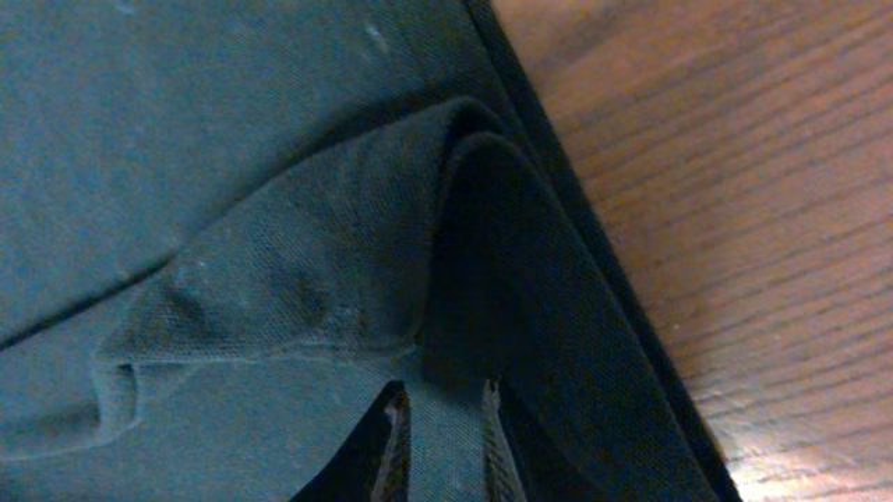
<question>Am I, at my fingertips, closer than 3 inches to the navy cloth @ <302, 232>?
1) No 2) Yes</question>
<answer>2)</answer>
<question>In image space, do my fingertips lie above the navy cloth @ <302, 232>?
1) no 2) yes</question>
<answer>1)</answer>
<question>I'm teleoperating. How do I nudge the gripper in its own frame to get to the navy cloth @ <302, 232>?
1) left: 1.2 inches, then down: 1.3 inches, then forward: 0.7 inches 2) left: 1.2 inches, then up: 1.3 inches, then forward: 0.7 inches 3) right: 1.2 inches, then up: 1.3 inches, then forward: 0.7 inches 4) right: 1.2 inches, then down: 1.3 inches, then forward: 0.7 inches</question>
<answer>2)</answer>
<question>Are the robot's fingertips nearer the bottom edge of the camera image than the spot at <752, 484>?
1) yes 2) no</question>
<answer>2)</answer>
